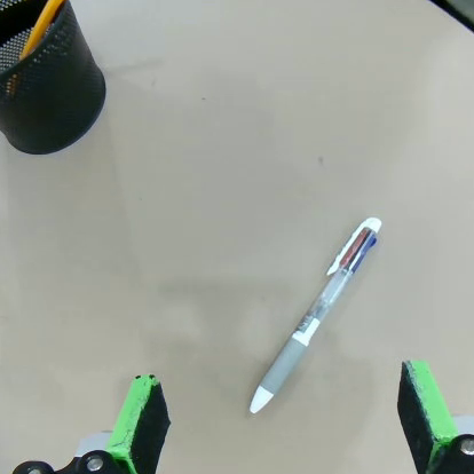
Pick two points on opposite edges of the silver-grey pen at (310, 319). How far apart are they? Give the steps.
True size ≈ 14.1 cm
Opposite edges: (251, 411), (376, 218)
Size in the image = sqrt((376 - 251)^2 + (411 - 218)^2) = 230 px
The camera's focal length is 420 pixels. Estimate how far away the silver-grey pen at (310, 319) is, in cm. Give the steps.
Depth = focal length * true size / size in the image = 420 * 14.1 / 230 = 25.7 cm
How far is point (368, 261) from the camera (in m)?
0.259
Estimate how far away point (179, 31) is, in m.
0.257
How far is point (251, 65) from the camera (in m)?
0.261
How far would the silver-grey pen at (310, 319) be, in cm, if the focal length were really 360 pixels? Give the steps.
Depth = focal length * true size / size in the image = 360 * 14.1 / 230 = 22.1 cm
